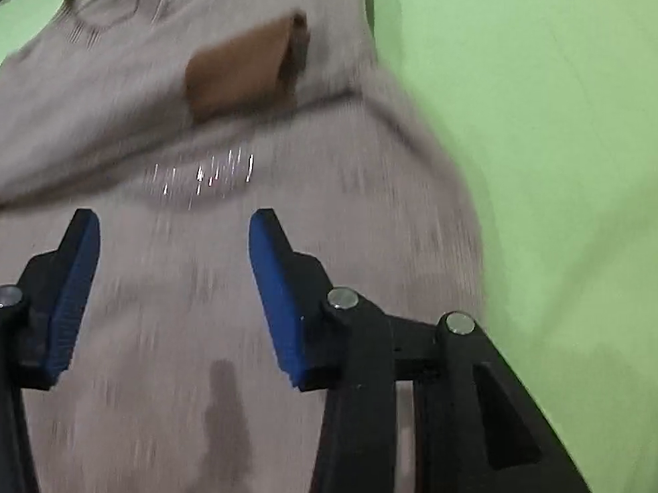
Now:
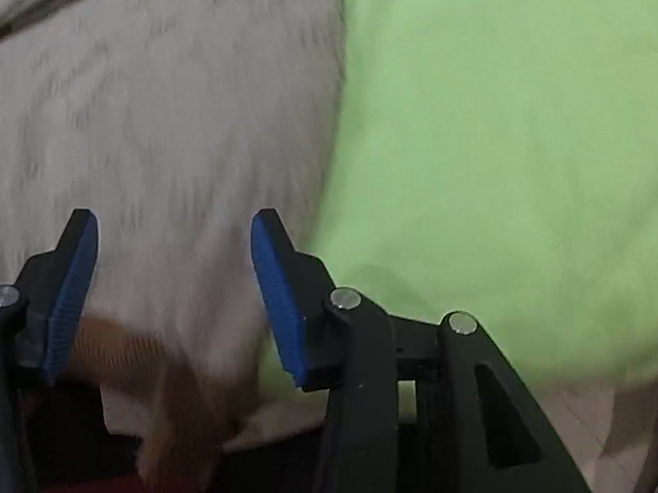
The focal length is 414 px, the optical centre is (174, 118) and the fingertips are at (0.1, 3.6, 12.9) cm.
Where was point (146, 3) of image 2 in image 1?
[183, 232]
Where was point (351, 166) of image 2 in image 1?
out of view
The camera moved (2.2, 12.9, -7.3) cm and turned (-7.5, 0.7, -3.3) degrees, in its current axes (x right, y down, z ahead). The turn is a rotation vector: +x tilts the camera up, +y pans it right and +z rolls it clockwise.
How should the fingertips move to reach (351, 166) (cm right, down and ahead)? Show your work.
Match in image 1: out of view, so can't triangulate
Estimated depth ~ 14.9 cm
Right of the camera ~ 6.8 cm
Down from the camera ~ 1.9 cm
Offset = (right, down, depth) - fingertips = (6.8, 1.9, 14.9) - (0.1, 3.6, 12.9) = (6.7, -1.7, 2.0) cm
Would closing now pinch that exact spot? no
